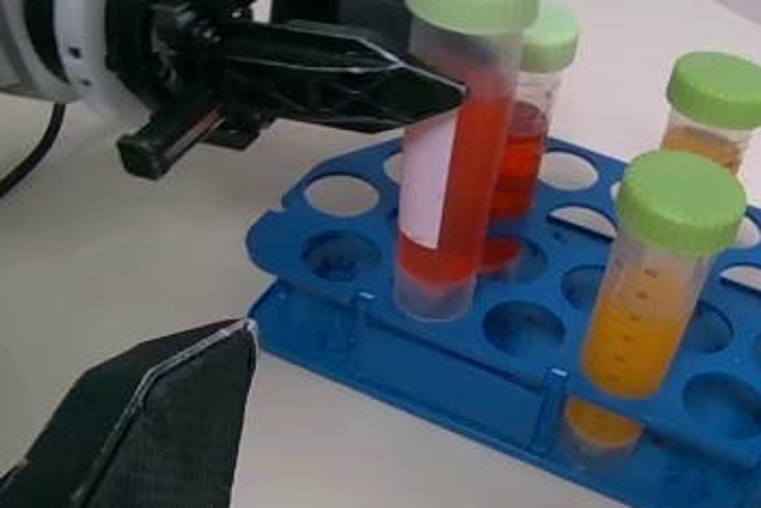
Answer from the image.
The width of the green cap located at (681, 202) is 0.03 m.
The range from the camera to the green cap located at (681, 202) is 0.23 m.
